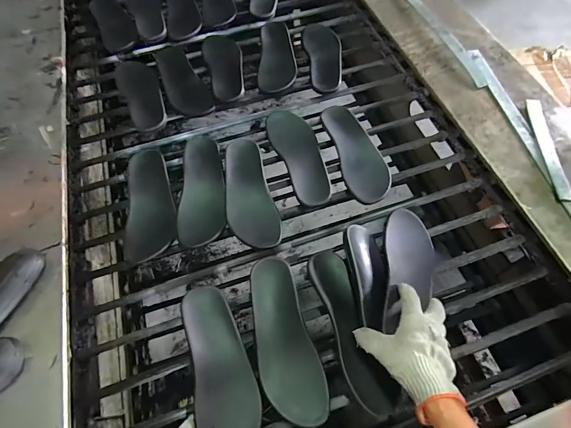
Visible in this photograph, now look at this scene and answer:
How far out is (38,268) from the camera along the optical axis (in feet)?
1.87

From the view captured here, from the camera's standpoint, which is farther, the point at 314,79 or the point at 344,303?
the point at 314,79

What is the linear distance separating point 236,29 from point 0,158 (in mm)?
626

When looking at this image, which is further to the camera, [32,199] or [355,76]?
[355,76]

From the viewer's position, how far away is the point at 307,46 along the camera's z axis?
33.31 inches

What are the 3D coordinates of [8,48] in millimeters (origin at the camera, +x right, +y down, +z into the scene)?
(-682, -411, 869)

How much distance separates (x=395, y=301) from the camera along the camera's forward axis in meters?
0.50

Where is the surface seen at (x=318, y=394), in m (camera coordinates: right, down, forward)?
(0.049, 0.263, 0.486)

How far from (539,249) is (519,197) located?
3.85 inches

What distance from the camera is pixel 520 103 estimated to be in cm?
68.9

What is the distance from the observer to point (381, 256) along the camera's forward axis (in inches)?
22.86

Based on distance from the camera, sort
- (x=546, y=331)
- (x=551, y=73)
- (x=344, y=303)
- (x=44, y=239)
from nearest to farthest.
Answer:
(x=344, y=303), (x=44, y=239), (x=546, y=331), (x=551, y=73)

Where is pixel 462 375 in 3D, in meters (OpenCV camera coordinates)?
(0.584, 0.531, 1.079)

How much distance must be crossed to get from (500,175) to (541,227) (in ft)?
0.38

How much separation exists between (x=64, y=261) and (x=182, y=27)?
0.67 meters

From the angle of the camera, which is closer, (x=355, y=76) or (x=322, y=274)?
(x=322, y=274)

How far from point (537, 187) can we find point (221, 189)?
22.93 inches

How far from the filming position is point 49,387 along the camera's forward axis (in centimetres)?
49.0

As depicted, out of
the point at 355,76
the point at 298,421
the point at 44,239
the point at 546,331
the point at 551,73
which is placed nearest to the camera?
the point at 298,421

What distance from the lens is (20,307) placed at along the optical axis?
0.54m

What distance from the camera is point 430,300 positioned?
1.686 ft

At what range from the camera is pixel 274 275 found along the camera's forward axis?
532 millimetres

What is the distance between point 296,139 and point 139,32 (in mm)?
552
